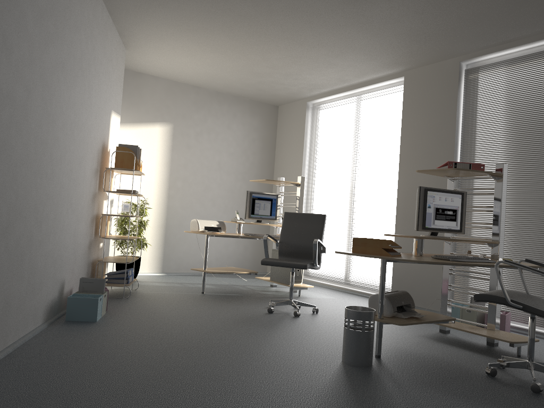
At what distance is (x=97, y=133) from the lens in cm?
486

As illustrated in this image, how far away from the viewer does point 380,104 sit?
6537 millimetres

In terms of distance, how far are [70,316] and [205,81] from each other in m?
4.39

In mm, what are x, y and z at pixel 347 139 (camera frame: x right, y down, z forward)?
(1144, -975, 7172)

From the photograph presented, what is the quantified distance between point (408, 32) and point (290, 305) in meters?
3.09

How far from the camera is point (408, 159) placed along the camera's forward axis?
596 centimetres

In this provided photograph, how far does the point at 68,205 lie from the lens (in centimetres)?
402

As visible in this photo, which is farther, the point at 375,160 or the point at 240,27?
the point at 375,160

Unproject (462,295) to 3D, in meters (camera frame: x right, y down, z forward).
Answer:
(2.13, 1.03, 5.27)

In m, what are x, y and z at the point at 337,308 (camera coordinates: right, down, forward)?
(0.74, 1.18, 5.29)

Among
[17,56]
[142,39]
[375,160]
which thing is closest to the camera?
[17,56]

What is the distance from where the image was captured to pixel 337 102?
286 inches

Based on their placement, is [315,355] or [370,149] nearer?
[315,355]

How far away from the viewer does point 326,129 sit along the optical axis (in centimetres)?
742

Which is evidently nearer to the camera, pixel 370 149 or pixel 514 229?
pixel 514 229

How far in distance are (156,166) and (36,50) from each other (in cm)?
410

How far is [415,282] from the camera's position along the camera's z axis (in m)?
5.72

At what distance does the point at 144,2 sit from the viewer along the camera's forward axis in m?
4.64

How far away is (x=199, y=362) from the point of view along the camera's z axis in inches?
118

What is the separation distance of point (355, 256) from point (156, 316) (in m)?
3.45

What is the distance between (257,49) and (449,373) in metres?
4.17

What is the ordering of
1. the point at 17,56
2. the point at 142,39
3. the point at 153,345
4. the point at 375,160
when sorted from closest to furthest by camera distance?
the point at 17,56
the point at 153,345
the point at 142,39
the point at 375,160

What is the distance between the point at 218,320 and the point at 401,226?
9.26 ft
